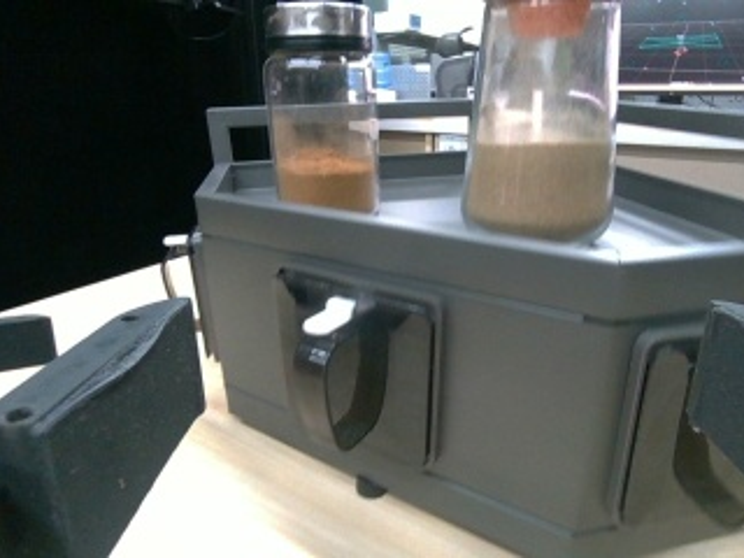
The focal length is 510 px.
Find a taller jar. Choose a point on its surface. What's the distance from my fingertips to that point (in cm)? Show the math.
Where the fingertips would meet: at (436, 318), depth ~ 11.2 cm
Taller jar: at (545, 115), depth ~ 20.0 cm
Ahead = object depth - fingertip depth = 20.0 - 11.2 = 8.8 cm
Right of the fingertips ~ 5.0 cm
Down from the fingertips ~ -7.4 cm
Total distance = sqrt(ahead**2 + right**2 + down**2) = sqrt(8.8**2 + 5.0**2 + (-7.4)**2) = 12.5 cm
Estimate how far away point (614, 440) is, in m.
0.172
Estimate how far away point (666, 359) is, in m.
0.157
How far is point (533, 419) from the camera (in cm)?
18.4
